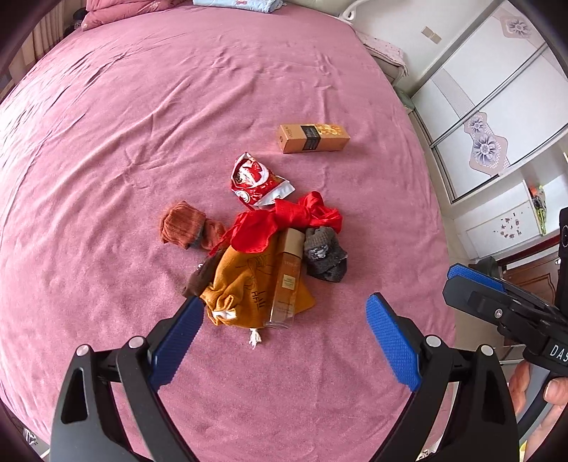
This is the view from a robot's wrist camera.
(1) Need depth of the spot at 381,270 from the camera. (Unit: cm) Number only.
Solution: 32.9
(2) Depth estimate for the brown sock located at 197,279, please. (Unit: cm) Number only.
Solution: 20.6
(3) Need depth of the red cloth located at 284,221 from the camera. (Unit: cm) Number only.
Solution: 26.6
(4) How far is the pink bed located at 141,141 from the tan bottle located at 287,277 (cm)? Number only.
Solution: 31.3
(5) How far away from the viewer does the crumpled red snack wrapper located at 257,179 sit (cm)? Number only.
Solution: 28.3
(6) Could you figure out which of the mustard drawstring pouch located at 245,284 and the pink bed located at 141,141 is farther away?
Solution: pink bed
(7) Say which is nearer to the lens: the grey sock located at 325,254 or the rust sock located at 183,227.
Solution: rust sock
